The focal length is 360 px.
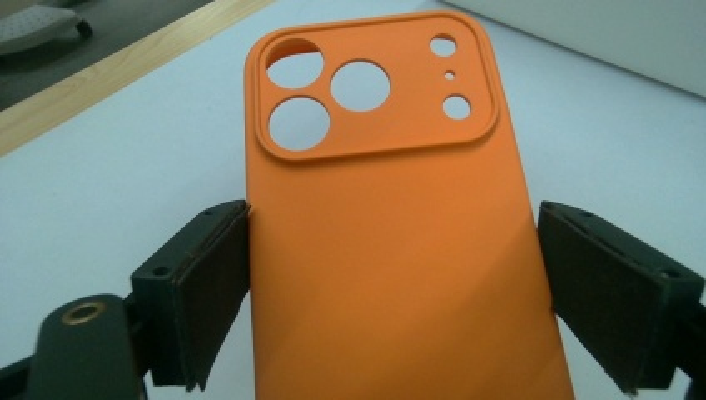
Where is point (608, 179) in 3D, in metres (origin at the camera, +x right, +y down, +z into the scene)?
(0.160, -0.013, 0.225)

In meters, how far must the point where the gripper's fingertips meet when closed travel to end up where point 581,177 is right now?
0.177

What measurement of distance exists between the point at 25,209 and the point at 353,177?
27.2 centimetres

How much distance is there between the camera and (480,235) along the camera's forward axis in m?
0.084

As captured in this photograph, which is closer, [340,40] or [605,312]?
[605,312]

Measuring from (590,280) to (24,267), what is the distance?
290 millimetres

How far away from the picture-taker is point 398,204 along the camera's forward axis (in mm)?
86

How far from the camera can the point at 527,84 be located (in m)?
0.276

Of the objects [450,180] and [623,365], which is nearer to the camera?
[623,365]

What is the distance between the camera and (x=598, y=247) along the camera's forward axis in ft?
0.219

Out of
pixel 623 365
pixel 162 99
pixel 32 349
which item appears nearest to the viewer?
pixel 623 365

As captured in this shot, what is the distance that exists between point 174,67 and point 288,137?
0.143 meters

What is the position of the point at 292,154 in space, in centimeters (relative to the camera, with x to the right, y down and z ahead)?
(-1.5, -1.1, 8.8)

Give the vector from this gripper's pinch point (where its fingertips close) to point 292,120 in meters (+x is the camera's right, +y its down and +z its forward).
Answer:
(-0.056, -0.067, 0.158)

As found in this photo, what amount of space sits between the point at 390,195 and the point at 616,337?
0.051 meters

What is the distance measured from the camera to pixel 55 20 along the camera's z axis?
136.0cm

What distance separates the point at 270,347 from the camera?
0.081 metres

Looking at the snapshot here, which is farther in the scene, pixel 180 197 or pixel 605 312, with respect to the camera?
pixel 180 197

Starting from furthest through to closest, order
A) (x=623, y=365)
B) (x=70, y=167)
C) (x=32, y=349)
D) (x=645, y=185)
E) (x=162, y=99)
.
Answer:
(x=162, y=99) > (x=70, y=167) > (x=645, y=185) > (x=32, y=349) > (x=623, y=365)

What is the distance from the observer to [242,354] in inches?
7.21

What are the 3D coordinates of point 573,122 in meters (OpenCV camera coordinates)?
(0.154, -0.054, 0.252)

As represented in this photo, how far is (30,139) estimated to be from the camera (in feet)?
1.006

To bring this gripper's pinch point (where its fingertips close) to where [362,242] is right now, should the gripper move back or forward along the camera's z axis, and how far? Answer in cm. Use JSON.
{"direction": "back", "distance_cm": 2.9}

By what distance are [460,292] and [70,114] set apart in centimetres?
38.1

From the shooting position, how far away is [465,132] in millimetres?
89

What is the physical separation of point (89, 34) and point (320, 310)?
1892mm

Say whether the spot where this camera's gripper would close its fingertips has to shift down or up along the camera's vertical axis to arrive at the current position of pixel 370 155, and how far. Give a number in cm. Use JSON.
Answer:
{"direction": "up", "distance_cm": 1.8}
